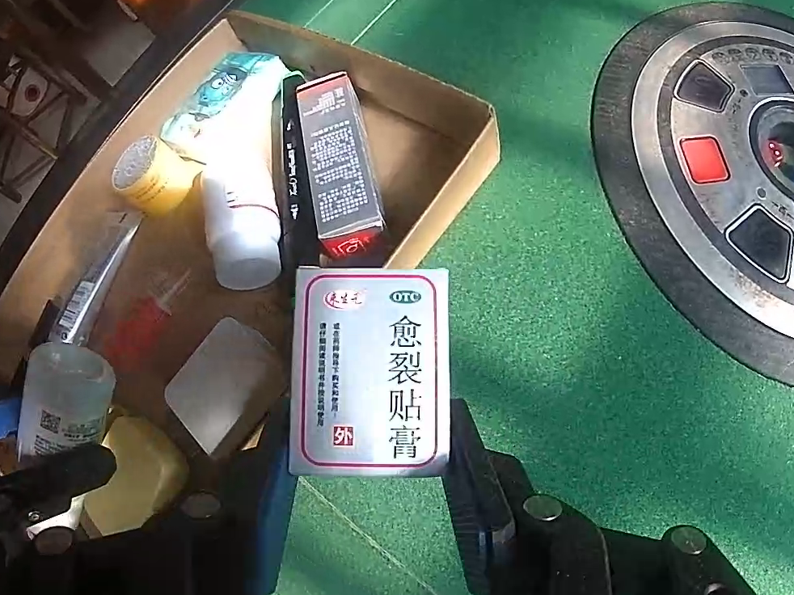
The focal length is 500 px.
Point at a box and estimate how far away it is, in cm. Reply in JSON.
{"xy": [370, 333], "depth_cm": 10.4}
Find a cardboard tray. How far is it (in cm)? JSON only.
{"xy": [433, 136], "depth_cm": 23.9}
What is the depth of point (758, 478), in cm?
13.9
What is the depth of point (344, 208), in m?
0.204
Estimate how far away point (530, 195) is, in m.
0.214
